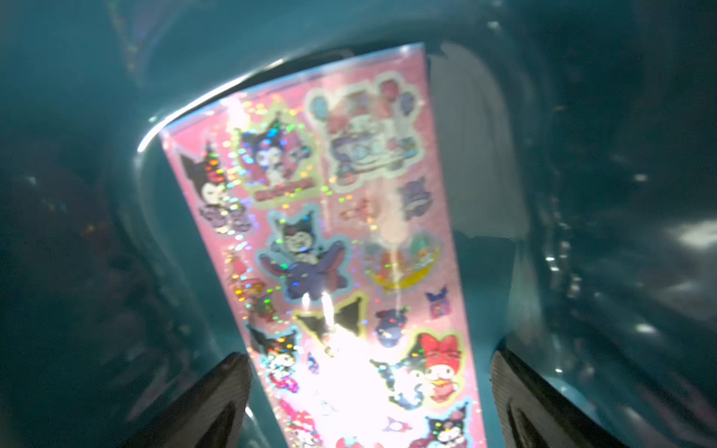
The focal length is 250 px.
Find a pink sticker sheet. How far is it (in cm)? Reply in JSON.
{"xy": [304, 162], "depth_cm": 7.7}
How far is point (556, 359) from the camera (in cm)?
9.2
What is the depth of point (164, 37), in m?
0.067
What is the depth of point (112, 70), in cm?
6.8
